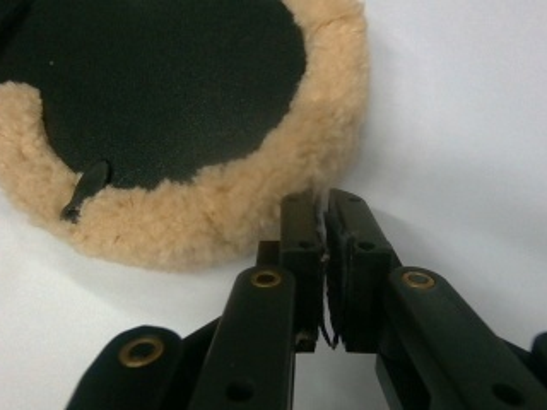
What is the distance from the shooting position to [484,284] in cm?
11.1

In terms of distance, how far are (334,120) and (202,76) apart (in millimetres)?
45

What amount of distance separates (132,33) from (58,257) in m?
0.083

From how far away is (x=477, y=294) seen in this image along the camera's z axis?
0.110 metres

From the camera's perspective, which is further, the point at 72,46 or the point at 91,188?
the point at 72,46

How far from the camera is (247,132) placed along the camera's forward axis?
10.8 cm

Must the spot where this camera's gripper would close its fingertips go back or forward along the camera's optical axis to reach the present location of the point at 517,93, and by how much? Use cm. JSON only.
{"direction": "forward", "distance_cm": 2.1}

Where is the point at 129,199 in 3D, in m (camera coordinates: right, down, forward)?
(-0.040, -0.002, 0.104)

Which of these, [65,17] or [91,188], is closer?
[91,188]

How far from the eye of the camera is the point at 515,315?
0.349 ft

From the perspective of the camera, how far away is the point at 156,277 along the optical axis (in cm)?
12.5

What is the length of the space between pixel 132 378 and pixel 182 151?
70 mm

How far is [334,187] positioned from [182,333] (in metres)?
0.067

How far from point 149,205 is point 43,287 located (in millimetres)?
59

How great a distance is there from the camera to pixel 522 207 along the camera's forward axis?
11.8 cm

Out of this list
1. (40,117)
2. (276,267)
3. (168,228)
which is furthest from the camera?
(40,117)

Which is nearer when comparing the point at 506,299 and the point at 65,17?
the point at 506,299

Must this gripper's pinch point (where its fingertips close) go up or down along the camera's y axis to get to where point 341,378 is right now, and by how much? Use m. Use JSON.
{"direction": "down", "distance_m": 0.043}

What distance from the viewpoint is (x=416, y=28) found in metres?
0.150

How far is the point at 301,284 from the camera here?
7.6 cm

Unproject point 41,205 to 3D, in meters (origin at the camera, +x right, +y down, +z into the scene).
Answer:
(-0.066, 0.000, 0.107)

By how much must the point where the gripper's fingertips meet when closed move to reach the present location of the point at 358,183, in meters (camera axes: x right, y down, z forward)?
(0.017, -0.014, 0.016)

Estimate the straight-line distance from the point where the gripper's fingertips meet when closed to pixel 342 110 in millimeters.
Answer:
35

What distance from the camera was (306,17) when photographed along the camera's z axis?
12.1 centimetres

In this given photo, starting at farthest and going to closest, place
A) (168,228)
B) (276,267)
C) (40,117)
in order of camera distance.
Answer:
(40,117), (168,228), (276,267)

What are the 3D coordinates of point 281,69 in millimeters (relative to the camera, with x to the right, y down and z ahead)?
(2, -42, 116)

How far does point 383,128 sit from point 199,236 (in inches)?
3.10
